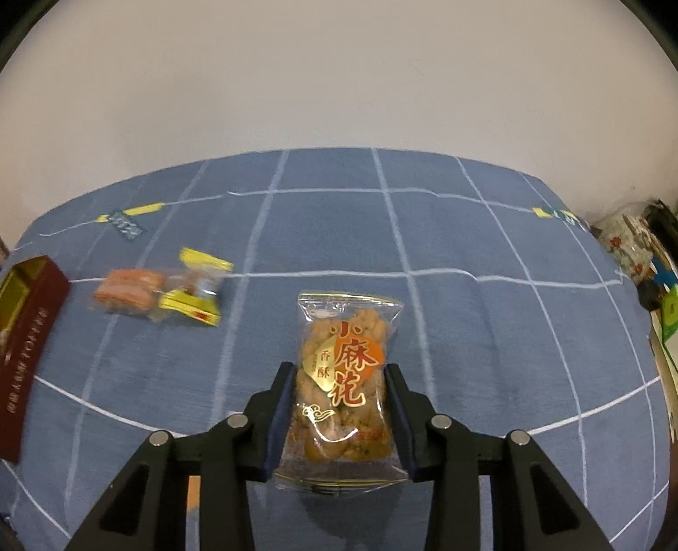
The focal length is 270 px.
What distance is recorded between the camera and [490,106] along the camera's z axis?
11.71 inches

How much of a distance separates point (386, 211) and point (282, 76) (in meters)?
0.243

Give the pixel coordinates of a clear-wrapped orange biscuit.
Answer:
[130, 291]

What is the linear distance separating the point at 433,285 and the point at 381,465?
139mm

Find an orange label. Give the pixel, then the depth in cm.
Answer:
[344, 368], 10.4 cm

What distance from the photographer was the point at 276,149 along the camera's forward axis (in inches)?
14.46

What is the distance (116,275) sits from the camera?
0.183m

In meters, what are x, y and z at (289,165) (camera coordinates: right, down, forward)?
(-0.063, -0.143, 0.329)

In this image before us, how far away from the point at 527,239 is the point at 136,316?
0.383 meters

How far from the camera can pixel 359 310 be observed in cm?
13.4

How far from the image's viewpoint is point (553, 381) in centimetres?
13.7

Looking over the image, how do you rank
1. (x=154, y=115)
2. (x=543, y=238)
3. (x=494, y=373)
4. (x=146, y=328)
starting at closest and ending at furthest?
(x=494, y=373) < (x=146, y=328) < (x=543, y=238) < (x=154, y=115)

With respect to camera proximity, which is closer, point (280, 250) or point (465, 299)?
point (465, 299)

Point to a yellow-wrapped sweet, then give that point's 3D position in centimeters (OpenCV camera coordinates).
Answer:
(196, 293), at (-9.7, 1.1, 16.6)

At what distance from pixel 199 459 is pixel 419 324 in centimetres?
15.0

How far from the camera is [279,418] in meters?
0.079

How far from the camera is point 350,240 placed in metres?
0.228

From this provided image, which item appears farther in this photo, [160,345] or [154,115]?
[154,115]

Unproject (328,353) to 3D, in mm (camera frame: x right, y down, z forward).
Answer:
(-5, 32, 109)

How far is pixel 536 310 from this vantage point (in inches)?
7.09
